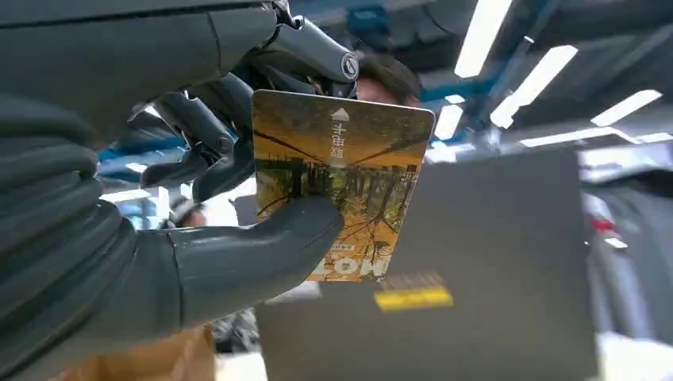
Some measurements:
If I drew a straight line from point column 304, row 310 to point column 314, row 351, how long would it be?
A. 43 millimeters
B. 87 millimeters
A
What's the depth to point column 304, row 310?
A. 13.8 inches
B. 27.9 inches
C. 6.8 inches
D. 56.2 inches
A
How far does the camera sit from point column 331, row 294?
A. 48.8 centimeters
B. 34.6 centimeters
B
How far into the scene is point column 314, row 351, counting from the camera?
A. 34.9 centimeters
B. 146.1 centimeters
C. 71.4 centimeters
A
